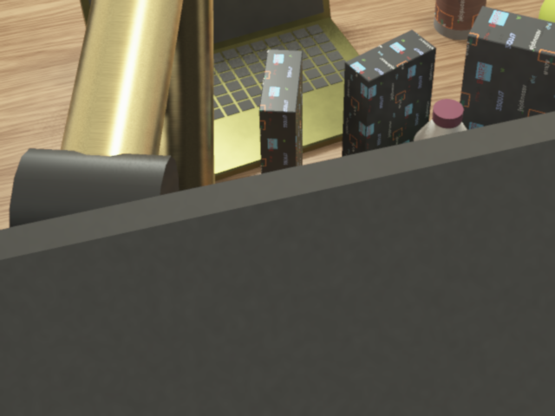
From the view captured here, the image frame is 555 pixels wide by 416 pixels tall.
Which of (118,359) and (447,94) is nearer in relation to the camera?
(118,359)

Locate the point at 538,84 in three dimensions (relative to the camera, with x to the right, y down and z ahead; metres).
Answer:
(0.257, -0.122, 1.219)

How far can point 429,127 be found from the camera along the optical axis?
1241 mm

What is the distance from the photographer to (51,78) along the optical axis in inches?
59.24

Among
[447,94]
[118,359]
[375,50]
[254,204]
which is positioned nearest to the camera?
[254,204]

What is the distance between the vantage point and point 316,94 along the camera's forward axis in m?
1.46

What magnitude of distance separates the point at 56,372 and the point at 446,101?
0.67m

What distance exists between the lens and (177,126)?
1062mm

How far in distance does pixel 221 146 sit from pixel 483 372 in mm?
667

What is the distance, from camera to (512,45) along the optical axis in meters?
1.20

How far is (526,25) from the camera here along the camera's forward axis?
1221 millimetres

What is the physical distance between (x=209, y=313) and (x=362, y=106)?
2.037ft

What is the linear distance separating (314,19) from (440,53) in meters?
0.16

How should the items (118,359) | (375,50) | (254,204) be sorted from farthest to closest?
(375,50)
(118,359)
(254,204)

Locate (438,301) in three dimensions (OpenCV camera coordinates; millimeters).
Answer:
(93, 54, 717)

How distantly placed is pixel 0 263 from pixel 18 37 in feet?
3.33

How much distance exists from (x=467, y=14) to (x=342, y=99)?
0.20m

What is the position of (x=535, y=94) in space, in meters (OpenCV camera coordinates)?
(0.257, -0.113, 1.229)

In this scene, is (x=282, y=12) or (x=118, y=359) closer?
(x=118, y=359)

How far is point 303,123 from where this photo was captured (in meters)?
1.42

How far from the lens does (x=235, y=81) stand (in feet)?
4.84

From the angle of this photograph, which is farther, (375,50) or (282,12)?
(282,12)

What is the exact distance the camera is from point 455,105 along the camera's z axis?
4.031 ft
